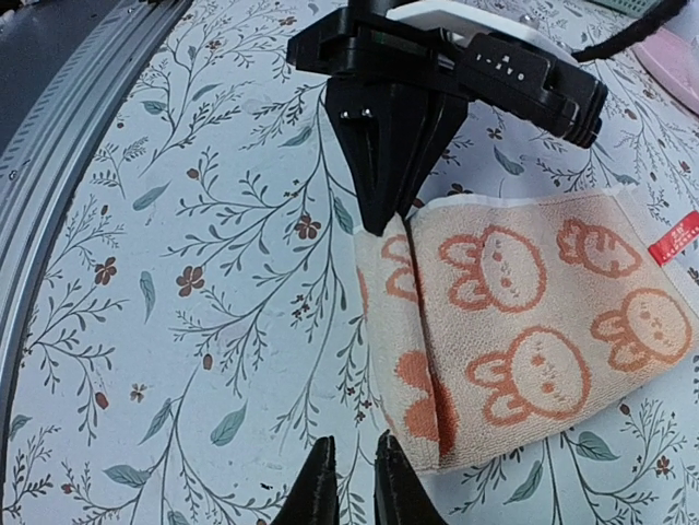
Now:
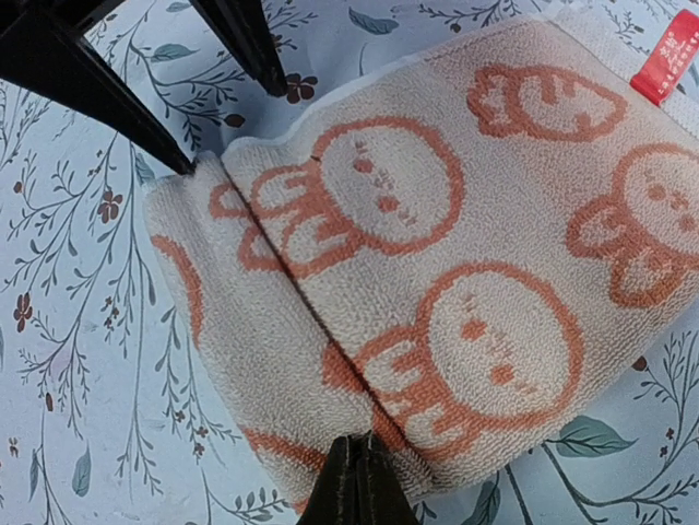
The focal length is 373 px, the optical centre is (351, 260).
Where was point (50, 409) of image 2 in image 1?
[207, 368]
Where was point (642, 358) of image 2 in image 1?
[627, 406]
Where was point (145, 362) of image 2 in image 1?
[329, 349]
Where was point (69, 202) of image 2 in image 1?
[261, 210]
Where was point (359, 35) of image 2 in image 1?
[500, 170]
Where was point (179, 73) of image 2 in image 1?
hidden
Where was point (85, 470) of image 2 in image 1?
[234, 424]
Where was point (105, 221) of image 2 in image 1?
[302, 237]
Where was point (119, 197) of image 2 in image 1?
[317, 224]
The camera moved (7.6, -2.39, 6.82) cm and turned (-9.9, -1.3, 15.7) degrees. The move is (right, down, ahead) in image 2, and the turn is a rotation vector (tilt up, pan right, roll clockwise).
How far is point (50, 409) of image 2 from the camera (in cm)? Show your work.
Same point in image 1: (207, 368)
Lens distortion: too large to triangulate
Depth ≈ 11.7 cm
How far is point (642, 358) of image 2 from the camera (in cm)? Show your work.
Same point in image 1: (627, 406)
Lens distortion: too large to triangulate
Depth ≈ 9.9 cm
